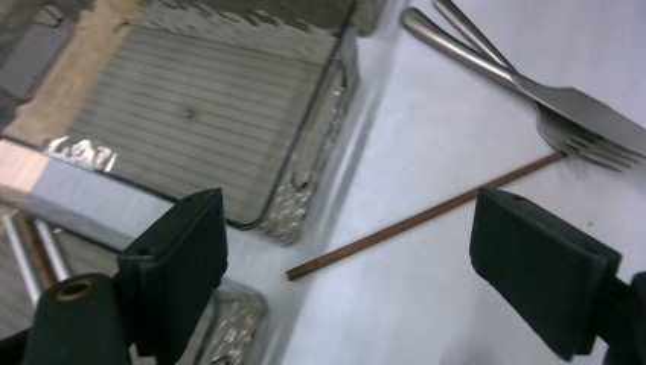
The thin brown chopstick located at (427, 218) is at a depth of twenty-two centimetres.
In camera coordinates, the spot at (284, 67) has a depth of twenty-eight centimetres.
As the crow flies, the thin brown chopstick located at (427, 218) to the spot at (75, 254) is twenty-seven centimetres.
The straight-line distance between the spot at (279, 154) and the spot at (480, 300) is seventeen centimetres.
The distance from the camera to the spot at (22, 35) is twenty-six centimetres.
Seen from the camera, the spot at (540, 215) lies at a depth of eight centimetres.
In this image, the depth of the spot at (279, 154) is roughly twenty-five centimetres.
